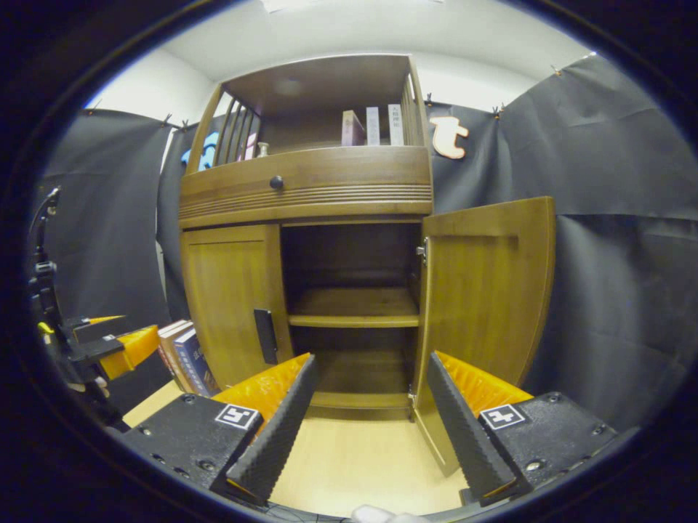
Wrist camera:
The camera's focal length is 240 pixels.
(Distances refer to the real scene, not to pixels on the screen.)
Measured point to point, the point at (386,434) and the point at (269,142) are 115.5 centimeters apart.
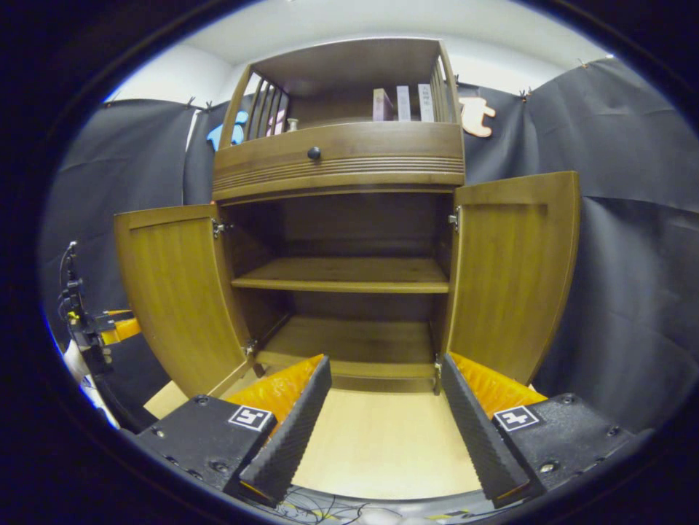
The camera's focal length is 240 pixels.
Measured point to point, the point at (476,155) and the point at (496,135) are 19.6 centimeters apart.
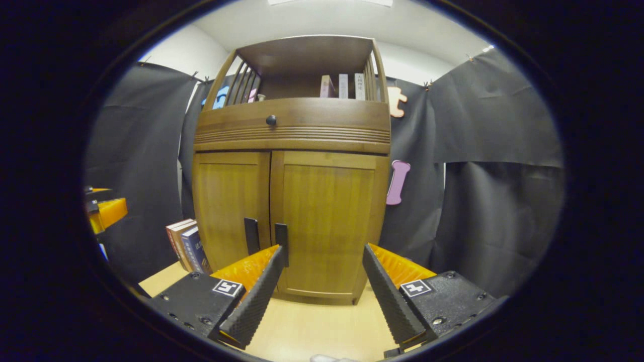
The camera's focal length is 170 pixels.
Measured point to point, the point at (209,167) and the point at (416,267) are 49.9 centimeters apart.
